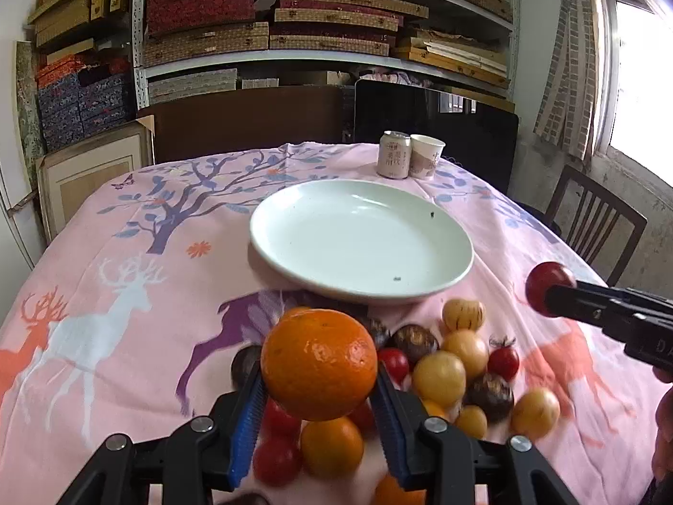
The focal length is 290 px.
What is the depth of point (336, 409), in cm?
9.2
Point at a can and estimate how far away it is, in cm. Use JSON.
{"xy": [394, 151], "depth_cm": 49.9}
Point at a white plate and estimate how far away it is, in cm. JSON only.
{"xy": [347, 239], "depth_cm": 34.7}
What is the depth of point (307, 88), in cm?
101.9
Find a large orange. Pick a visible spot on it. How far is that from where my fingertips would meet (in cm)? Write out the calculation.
Where the fingertips would meet: pixel (317, 373), depth ~ 13.1 cm
Large orange: pixel (317, 356), depth ~ 9.3 cm
Ahead = object depth - fingertip depth = 9.3 - 13.1 = -3.8 cm
Right of the fingertips ~ 0.0 cm
Down from the fingertips ~ -1.6 cm
Straight-line distance = sqrt(ahead**2 + right**2 + down**2) = sqrt((-3.8)**2 + 0.0**2 + (-1.6)**2) = 4.1 cm
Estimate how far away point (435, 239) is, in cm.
34.9
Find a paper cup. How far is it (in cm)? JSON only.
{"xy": [426, 148], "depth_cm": 49.4}
